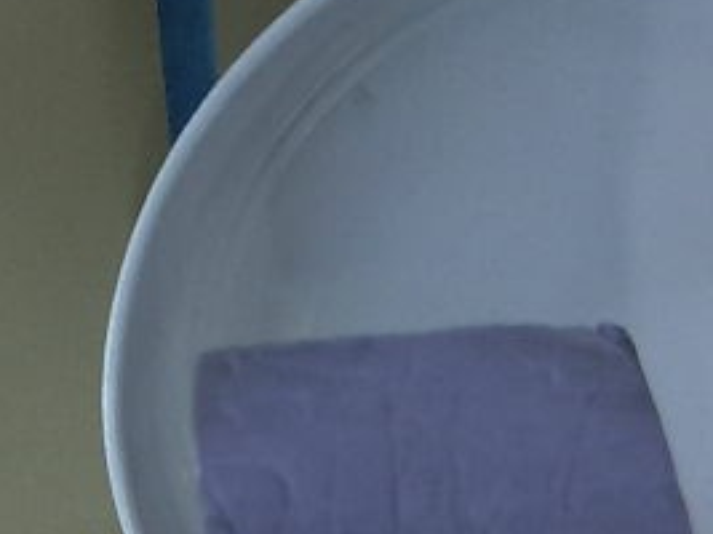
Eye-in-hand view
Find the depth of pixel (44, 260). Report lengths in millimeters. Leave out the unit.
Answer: 239
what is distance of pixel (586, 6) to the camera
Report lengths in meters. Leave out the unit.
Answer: 0.223
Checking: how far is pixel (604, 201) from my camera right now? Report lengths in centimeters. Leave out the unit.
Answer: 24.0
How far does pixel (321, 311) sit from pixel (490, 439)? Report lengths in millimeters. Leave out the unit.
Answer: 98
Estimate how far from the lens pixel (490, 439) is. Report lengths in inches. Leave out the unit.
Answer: 5.8
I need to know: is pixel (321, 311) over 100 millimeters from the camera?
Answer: yes
